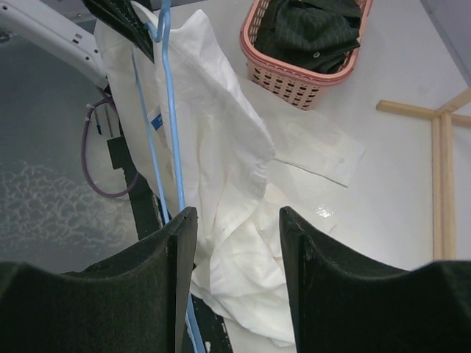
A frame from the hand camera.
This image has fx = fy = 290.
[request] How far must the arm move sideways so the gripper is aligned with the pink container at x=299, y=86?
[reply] Probably 10.8 centimeters right.
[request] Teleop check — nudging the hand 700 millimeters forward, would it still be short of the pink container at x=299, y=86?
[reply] No.
